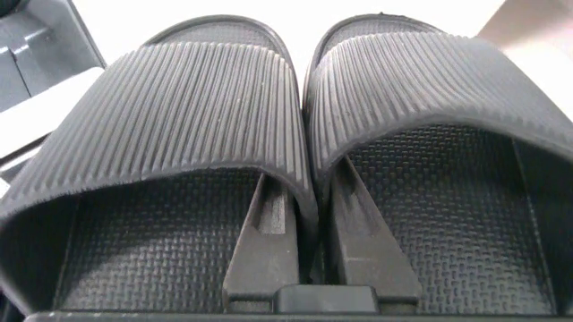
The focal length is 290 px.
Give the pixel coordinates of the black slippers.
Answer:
[224, 116]

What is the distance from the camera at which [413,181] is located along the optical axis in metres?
0.111
